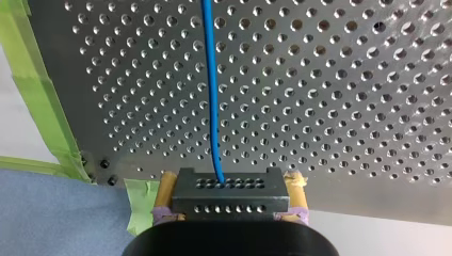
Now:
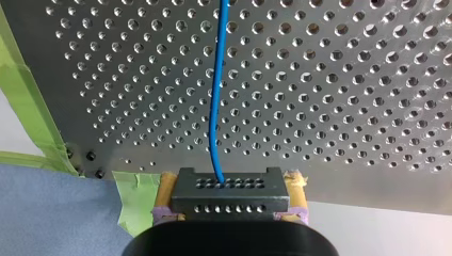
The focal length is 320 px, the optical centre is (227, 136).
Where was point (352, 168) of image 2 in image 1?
[355, 179]
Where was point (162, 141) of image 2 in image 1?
[174, 150]
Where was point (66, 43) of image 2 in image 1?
[89, 58]
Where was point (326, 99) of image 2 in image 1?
[331, 114]
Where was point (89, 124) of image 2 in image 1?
[104, 133]
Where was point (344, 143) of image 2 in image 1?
[348, 155]
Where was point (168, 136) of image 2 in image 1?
[180, 145]
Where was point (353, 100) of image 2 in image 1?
[356, 115]
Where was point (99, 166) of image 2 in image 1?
[112, 174]
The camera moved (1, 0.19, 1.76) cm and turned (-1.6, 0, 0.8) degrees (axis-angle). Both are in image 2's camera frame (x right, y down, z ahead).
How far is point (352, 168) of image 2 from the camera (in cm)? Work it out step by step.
Same point in image 1: (355, 179)
Lens distortion: small
With the camera's turn undone = (355, 179) rotated by (1.6, 0, -0.8) degrees = (355, 168)
Shift in x = 355 - 352 = 3 px, too small to triangulate
Estimated depth ≈ 31.8 cm
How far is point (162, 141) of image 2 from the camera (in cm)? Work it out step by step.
Same point in image 1: (174, 150)
Lens distortion: small
With the camera's turn undone = (174, 150) rotated by (1.6, 0, -0.8) degrees = (174, 142)
Shift in x = 174 - 162 = 12 px
Pixels from centre = 174 - 227 = -53 px
Depth = (focal length × move right - pixels from centre × move ahead) / shift = (320 × 1 - (-53) × 1.76) / 12 = (320 - (-93.28)) / 12 = 413.28 / 12 = 34.4 cm
